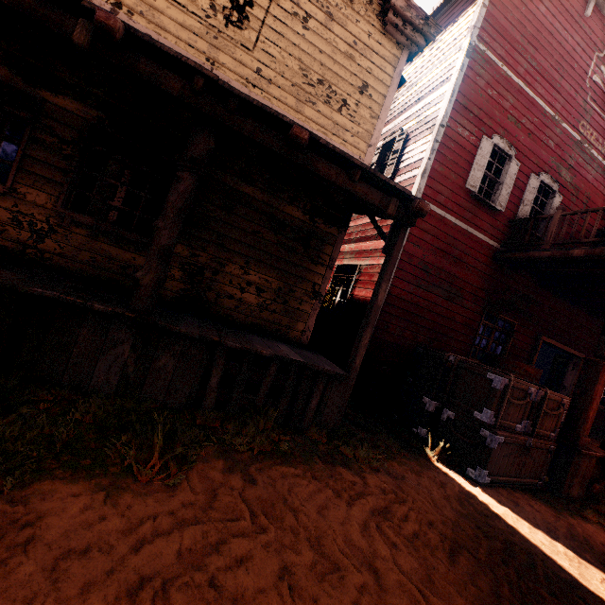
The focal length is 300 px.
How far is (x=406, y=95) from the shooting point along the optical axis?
29.8 ft

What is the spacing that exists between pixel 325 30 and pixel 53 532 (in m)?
7.95

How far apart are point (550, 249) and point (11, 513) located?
9.38 metres

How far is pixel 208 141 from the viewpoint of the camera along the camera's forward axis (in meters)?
3.64

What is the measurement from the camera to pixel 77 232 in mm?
4785

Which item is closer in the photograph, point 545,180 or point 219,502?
point 219,502

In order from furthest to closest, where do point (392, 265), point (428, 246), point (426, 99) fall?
1. point (426, 99)
2. point (428, 246)
3. point (392, 265)

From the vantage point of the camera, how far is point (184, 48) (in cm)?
502

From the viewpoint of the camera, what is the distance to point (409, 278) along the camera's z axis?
728cm

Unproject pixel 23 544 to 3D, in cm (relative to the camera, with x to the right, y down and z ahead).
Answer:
(-153, 133, 166)

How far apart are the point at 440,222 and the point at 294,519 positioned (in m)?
7.08

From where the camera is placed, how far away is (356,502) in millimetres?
3146

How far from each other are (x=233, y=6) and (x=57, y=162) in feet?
13.0

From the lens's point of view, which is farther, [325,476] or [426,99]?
[426,99]

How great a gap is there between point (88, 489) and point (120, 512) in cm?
32

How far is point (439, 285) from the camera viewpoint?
7.61 m

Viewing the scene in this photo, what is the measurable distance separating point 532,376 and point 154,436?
334 inches

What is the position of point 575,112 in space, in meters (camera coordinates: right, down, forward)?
(7.81, -5.46, 8.66)

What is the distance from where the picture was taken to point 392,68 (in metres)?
6.39

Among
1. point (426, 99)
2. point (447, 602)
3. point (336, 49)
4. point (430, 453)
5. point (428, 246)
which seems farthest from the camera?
point (426, 99)

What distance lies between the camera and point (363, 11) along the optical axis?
6.02m

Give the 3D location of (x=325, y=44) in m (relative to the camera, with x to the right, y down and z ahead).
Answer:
(0.45, -4.97, 5.84)

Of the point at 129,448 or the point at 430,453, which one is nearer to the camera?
the point at 129,448
